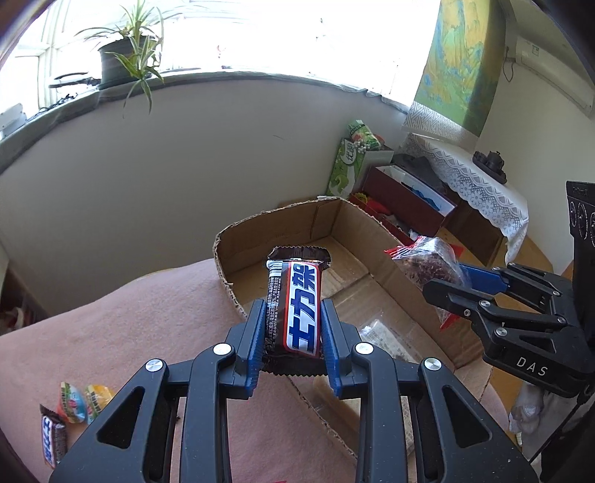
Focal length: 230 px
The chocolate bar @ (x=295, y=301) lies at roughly 11.4 cm from the camera.
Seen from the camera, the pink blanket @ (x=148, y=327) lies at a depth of 17.7 cm.
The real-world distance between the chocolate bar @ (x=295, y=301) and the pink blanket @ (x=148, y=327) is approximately 16.1 cm.
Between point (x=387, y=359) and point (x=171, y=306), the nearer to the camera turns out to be point (x=387, y=359).
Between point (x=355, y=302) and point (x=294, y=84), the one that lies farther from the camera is point (x=294, y=84).
